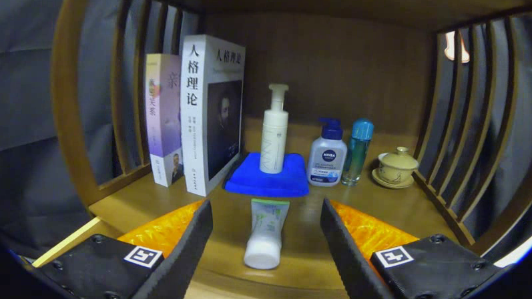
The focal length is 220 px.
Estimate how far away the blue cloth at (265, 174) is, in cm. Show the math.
Actual size: about 12.5 cm
Edges: (232, 174), (305, 175)
Size in the image = sqrt((305 - 232)^2 + (175 - 174)^2) = 73 px
Depth = focal length * actual size / size in the image = 220 * 12.5 / 73 = 37.7 cm
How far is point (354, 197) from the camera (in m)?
0.334
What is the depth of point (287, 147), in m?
0.477
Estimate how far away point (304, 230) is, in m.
0.252
